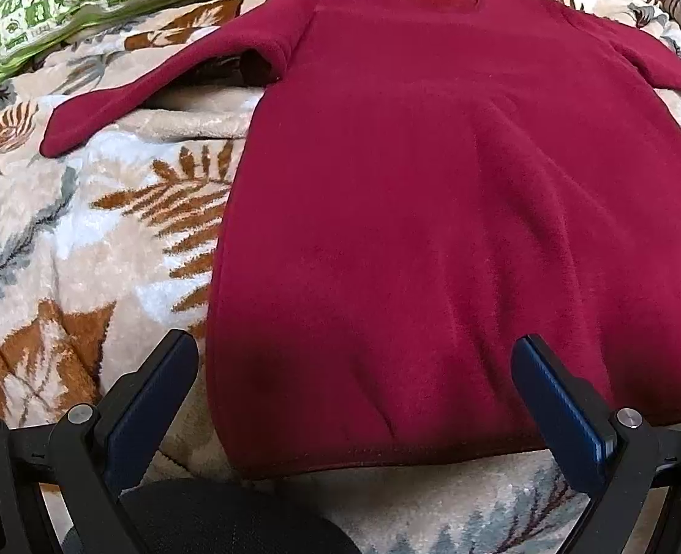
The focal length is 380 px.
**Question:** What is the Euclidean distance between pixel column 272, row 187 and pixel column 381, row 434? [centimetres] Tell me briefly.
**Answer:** It comes to 13.5 cm.

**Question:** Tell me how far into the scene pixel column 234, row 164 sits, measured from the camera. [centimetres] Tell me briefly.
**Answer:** 23.0 cm.

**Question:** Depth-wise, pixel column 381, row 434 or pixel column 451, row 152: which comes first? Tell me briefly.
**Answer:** Pretty sure it's pixel column 381, row 434.

